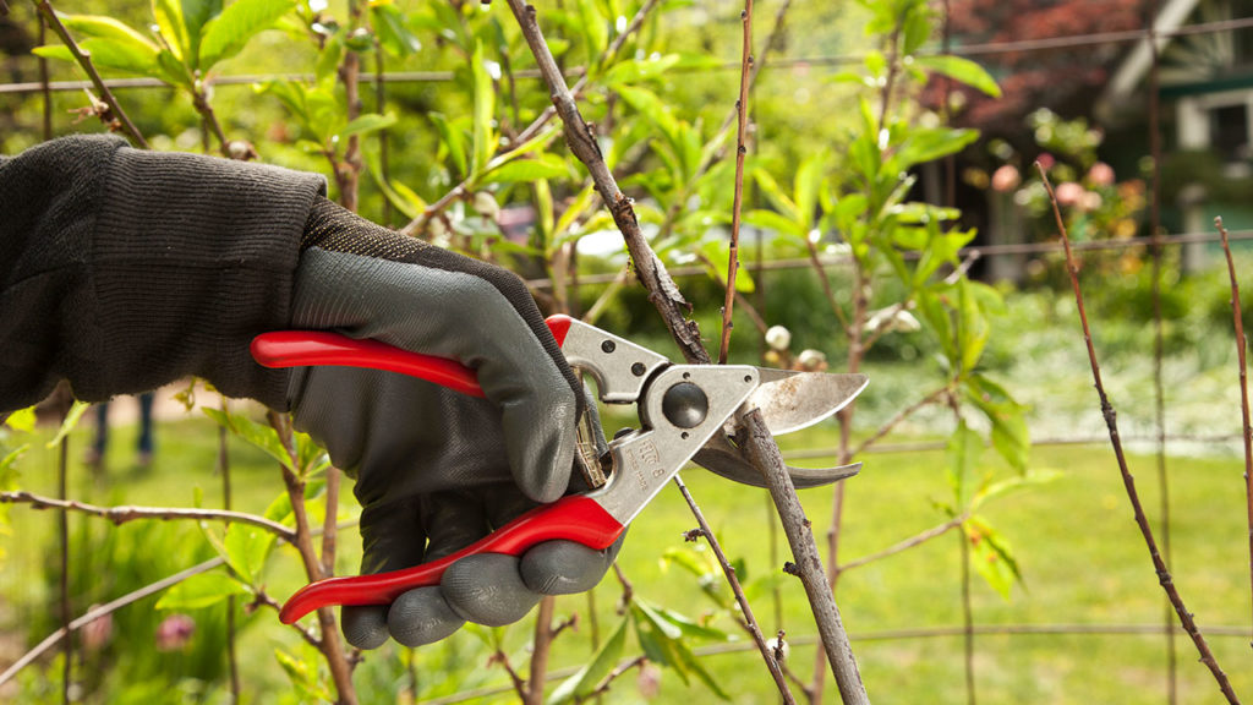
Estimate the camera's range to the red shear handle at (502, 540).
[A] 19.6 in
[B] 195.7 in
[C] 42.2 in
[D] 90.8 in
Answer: [A] 19.6 in
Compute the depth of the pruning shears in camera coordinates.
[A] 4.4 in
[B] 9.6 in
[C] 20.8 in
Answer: [C] 20.8 in
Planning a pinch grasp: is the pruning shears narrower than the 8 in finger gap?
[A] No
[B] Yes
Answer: [B] Yes
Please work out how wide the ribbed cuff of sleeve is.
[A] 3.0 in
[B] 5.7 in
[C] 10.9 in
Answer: [A] 3.0 in
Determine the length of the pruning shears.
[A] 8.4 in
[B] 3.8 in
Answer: [A] 8.4 in
